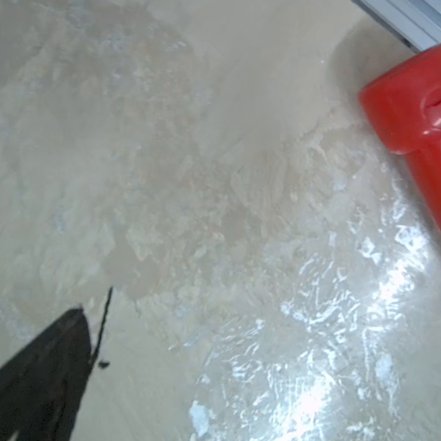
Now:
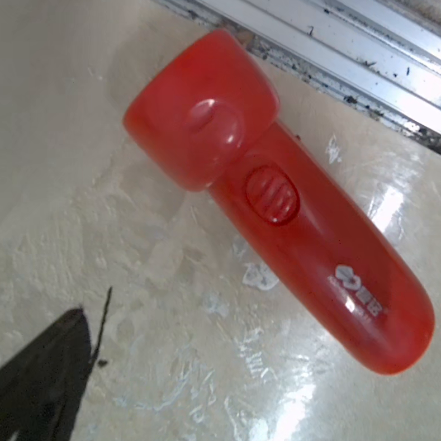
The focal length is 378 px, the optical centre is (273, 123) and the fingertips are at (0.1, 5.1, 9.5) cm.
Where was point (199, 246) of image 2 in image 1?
[367, 203]
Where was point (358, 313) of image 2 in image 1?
out of view
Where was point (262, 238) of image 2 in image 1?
out of view
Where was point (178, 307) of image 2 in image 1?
[342, 245]
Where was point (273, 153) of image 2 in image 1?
out of view
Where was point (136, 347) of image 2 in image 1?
[304, 269]
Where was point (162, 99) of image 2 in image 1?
[402, 81]
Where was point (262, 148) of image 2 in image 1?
out of view
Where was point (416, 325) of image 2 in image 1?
out of view
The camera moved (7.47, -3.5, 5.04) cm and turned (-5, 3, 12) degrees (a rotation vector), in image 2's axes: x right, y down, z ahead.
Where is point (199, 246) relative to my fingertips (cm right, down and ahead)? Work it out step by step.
Same point in image 1: (367, 203)
Lens distortion: small
With the camera's turn undone = (367, 203) rotated by (5, -3, -12) degrees = (356, 150)
Disparity in x = 356 − 199 = 157 px
Pixels from centre = 356 − 273 = 83 px
Depth = (focal length × move right − pixels from centre × move ahead) / disparity = (378 × 7.47 − 83 × 5.04) / 157 = (2823.66 − 418.32) / 157 = 2405.34 / 157 = 15.3 cm
Right of the camera ≈ -3.0 cm
Down from the camera ≈ 4.7 cm
Offset = (right, down, depth) − fingertips = (-3.0, 4.7, 15.3) − (0.1, 5.1, 9.5) = (-3.1, -0.4, 5.8) cm
Is that point where the fingertips would close? no
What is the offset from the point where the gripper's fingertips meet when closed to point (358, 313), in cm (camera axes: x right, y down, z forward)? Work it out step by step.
Same point in image 1: out of view, so can't triangulate
Depth by eye ≈ 12.2 cm
Right of the camera ≈ 2.8 cm
Down from the camera ≈ 5.7 cm
Offset = (right, down, depth) − fingertips = (2.8, 5.7, 12.2) − (0.1, 5.1, 9.5) = (2.7, 0.6, 2.7) cm
Is that point where the fingertips would close? no
